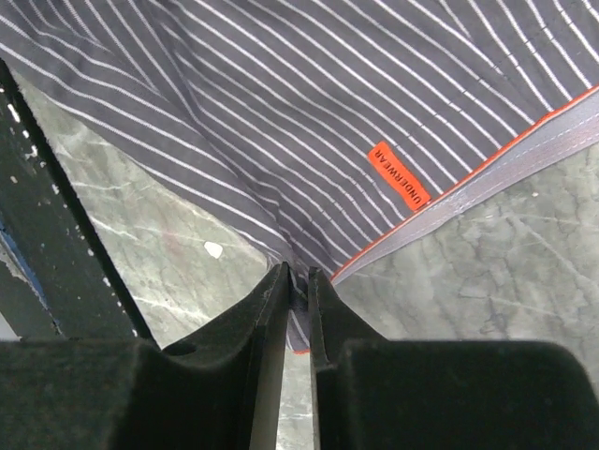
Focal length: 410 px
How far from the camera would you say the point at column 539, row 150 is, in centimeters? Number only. 14.1
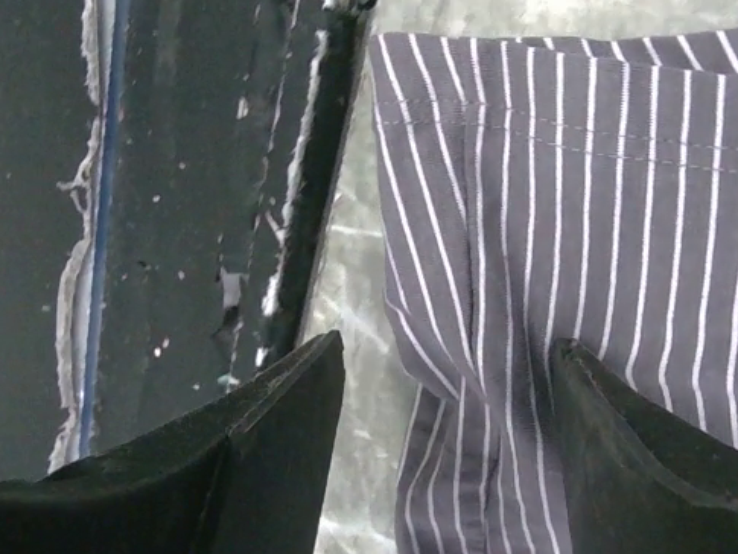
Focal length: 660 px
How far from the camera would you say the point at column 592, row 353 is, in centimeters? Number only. 14.1
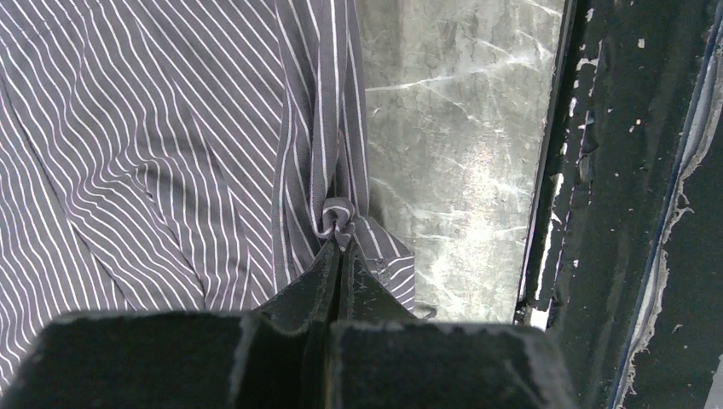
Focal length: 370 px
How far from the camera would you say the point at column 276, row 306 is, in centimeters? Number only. 8.1
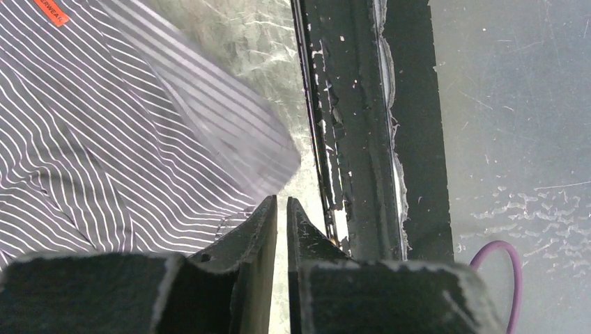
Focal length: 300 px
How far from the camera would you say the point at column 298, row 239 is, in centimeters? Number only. 9.0
